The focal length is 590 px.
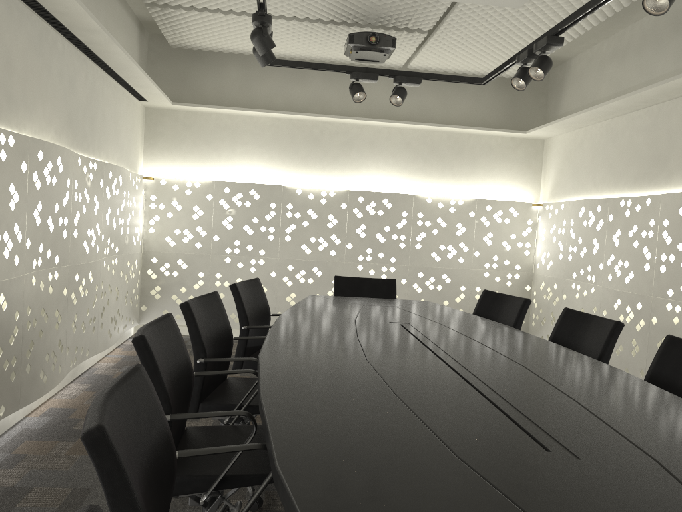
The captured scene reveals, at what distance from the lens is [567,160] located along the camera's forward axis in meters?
5.14

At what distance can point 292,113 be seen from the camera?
5141 millimetres

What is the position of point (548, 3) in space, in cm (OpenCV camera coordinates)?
(125, -152, 355)

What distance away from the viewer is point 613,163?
14.5ft

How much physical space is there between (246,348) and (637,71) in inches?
132

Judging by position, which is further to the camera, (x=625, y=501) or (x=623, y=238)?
(x=623, y=238)

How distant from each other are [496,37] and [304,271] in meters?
2.57

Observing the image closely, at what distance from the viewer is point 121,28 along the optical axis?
4378 mm

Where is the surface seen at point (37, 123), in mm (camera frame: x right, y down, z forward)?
(-1541, -675, 3000)

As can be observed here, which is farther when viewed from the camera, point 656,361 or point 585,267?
point 585,267

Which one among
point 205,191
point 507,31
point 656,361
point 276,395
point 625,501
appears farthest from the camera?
point 205,191

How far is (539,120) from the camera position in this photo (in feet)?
18.4

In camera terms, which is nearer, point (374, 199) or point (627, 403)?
point (627, 403)

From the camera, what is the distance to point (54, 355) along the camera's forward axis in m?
3.42

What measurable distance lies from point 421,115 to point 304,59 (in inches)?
47.6

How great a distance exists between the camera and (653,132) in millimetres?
3962

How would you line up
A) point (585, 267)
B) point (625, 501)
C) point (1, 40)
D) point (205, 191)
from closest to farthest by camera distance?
point (625, 501) → point (1, 40) → point (585, 267) → point (205, 191)

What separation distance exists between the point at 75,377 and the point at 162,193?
1910 millimetres

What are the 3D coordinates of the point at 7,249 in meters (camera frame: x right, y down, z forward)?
(-1.46, -0.03, 2.59)

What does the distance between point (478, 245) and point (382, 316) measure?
9.31 ft

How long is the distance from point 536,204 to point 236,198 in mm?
2762

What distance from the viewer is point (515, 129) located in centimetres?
559

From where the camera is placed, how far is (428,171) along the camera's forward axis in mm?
5529
